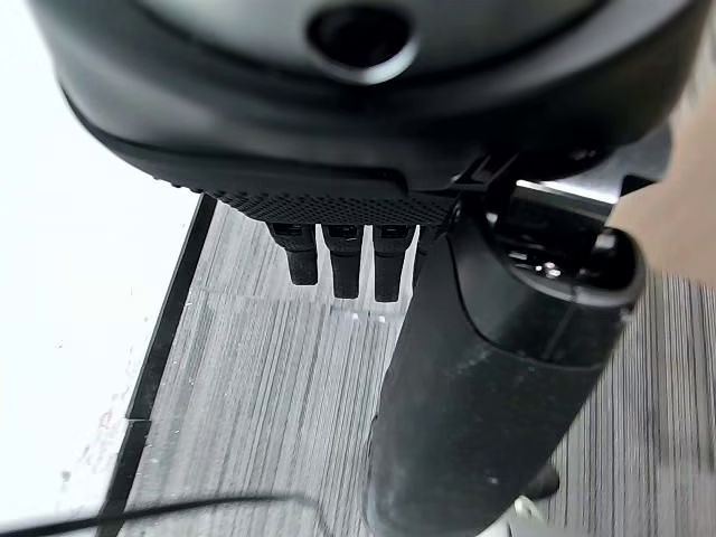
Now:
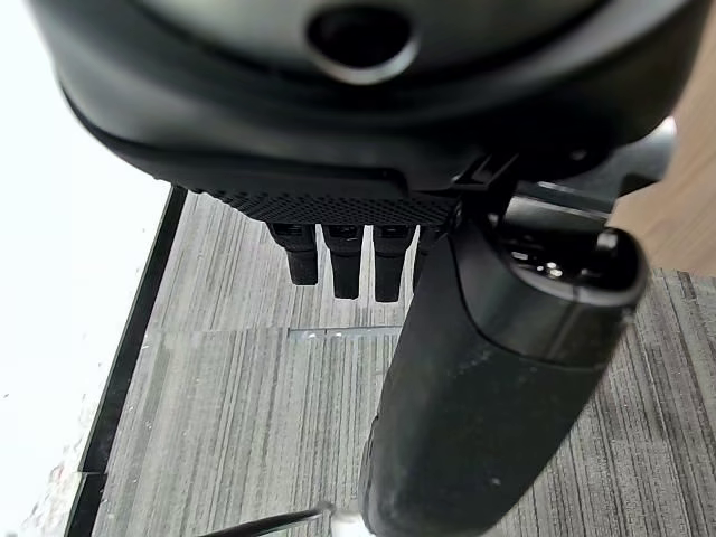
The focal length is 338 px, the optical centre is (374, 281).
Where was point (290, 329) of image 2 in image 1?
[333, 307]
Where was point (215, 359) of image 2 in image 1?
[257, 326]
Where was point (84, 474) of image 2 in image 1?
[131, 421]
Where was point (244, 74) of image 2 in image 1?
on the gripper
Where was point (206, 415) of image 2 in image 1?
[246, 380]
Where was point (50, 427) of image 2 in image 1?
[101, 377]
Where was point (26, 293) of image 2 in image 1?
[78, 247]
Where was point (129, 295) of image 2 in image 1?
[174, 251]
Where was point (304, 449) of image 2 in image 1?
[339, 427]
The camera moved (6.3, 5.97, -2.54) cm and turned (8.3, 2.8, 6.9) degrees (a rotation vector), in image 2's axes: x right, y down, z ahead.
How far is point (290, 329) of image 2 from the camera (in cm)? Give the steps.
Same point in image 1: (333, 307)
Lens distortion: small
With the camera's turn undone = (333, 307) rotated by (-8.3, -2.8, -6.9) degrees = (322, 363)
Parallax in y = 363 - 329 = 34 px
Pixels from centre = 363 - 281 = 82 px
Depth = (focal length * move down - pixels from centre * move ahead) / parallax = (338 * 5.97 - 82 * (-2.54)) / 34 = (2017.86 - (-208.28)) / 34 = 2226.14 / 34 = 65.5 cm
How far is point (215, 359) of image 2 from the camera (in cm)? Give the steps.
Same point in image 1: (257, 326)
Lens distortion: small
With the camera's turn undone = (257, 326) rotated by (-8.3, -2.8, -6.9) degrees = (243, 394)
Parallax in y = 394 - 359 = 35 px
Pixels from centre = 394 - 281 = 113 px
Depth = (focal length * move down - pixels from centre * move ahead) / parallax = (338 * 5.97 - 113 * (-2.54)) / 35 = (2017.86 - (-287.02)) / 35 = 2304.88 / 35 = 65.9 cm
